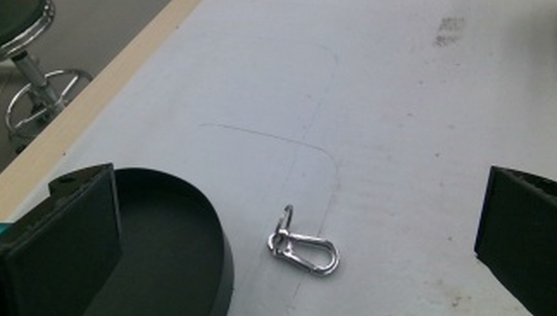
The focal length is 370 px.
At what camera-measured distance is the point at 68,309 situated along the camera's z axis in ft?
0.21

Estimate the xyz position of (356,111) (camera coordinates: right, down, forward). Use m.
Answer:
(0.066, -0.040, 0.323)

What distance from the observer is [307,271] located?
24.0cm

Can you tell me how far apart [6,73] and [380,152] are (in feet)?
5.92

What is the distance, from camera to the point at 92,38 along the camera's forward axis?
1626mm

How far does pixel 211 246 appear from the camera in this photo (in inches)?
10.09

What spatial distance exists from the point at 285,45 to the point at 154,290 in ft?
0.88

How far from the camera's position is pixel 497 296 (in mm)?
221

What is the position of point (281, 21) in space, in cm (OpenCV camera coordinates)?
(0.3, -15.3, 42.0)

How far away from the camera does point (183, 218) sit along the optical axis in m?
0.27

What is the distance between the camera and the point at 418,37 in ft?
1.24

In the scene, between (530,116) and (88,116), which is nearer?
(530,116)

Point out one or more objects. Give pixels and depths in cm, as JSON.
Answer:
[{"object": "metal clip", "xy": [304, 246], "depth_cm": 25.0}]

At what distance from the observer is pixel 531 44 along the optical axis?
35.5 cm

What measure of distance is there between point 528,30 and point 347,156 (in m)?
0.23

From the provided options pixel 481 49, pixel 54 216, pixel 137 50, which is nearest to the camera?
pixel 54 216

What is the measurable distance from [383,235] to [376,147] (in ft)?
0.25

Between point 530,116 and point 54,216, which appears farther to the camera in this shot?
point 530,116
